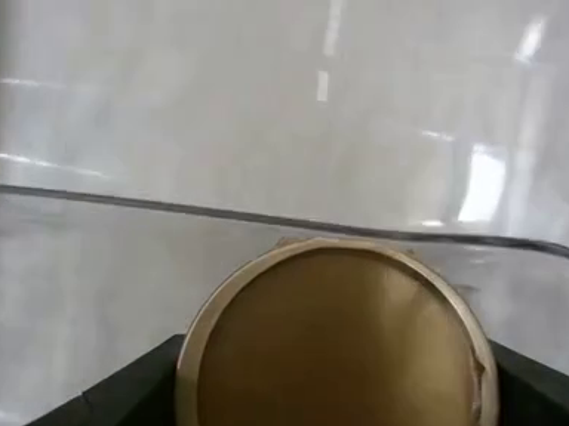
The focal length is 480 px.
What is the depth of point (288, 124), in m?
0.209
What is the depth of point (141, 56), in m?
0.214
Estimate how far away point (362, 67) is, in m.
0.203
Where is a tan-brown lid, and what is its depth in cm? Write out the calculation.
Pixel: (337, 391)
Opposite edges: (177, 386), (495, 386)
Size in pixels = 495 − 177 = 318 px
True size ≈ 5.8 cm
Depth = focal length × true size / size in pixels = 480 × 5.8 / 318 = 8.8 cm
